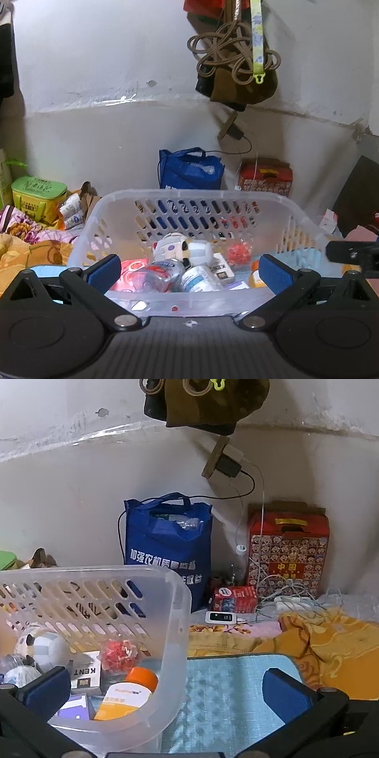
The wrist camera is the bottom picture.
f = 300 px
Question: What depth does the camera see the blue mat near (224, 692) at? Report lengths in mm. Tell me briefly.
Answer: Looking through the camera, the blue mat near (224, 692) is about 309 millimetres away.

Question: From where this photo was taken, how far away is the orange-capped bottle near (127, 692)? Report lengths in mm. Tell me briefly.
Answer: The orange-capped bottle near (127, 692) sits 256 millimetres from the camera.

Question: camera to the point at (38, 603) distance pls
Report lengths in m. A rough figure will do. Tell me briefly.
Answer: The point at (38, 603) lies at roughly 0.32 metres from the camera.

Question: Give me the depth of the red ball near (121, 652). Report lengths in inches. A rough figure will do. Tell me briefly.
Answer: Seen from the camera, the red ball near (121, 652) lies at a depth of 12 inches.

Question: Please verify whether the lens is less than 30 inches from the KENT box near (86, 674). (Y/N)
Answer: Y.

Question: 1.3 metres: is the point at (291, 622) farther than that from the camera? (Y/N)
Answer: N.

